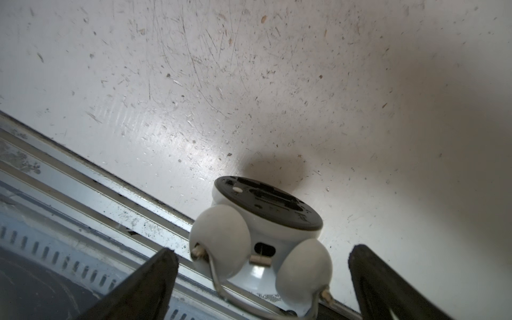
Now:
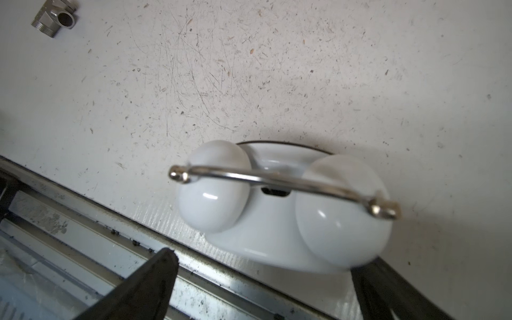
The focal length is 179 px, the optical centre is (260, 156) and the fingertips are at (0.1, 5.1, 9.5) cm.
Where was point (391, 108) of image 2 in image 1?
[370, 141]
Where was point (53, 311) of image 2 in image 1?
[48, 234]
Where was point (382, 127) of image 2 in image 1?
[356, 156]
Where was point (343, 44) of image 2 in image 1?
[362, 55]
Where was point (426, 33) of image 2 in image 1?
[436, 76]
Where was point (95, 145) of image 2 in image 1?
[52, 81]
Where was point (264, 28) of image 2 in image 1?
out of view
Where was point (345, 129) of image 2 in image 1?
[327, 148]
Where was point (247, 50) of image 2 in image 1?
[258, 15]
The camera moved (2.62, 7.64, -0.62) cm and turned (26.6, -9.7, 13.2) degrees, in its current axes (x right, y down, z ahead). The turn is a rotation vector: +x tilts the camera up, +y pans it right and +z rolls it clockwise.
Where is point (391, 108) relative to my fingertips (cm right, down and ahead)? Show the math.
In image 1: (370, 141)
Lens distortion: small
Corrected for the turn = (370, 141) rotated by (-26.6, 9.7, -13.2) degrees = (425, 196)
Shift in y = 196 − 108 = 88 px
Pixels from centre = 196 − 156 = 40 px
Depth = (focal length × move down − pixels from centre × move ahead) / shift = (179 × 7.64 − 40 × (-0.62)) / 88 = (1367.56 − (-24.8)) / 88 = 1392.36 / 88 = 15.8 cm
Right of the camera ≈ 11.5 cm
Down from the camera ≈ -4.0 cm
Offset = (right, down, depth) − fingertips = (11.5, -4.0, 15.8) − (0.1, 5.1, 9.5) = (11.4, -9.1, 6.3) cm
If I closed now, would that point be between the fingertips? no
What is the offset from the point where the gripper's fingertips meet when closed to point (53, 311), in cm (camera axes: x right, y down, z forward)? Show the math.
In image 1: (48, 234)
Lens distortion: small
Corrected for the turn = (48, 234) rotated by (-26.6, 9.7, -13.2) degrees = (73, 401)
Shift in y = 401 − 311 = 90 px
Pixels from centre = 401 − 156 = 245 px
Depth = (focal length × move down − pixels from centre × move ahead) / shift = (179 × 7.64 − 245 × (-0.62)) / 90 = (1367.56 − (-151.9)) / 90 = 1519.46 / 90 = 16.9 cm
Right of the camera ≈ -19.5 cm
Down from the camera ≈ 13.6 cm
Offset = (right, down, depth) − fingertips = (-19.5, 13.6, 16.9) − (0.1, 5.1, 9.5) = (-19.6, 8.5, 7.4) cm
If I closed now, would that point be between the fingertips? no
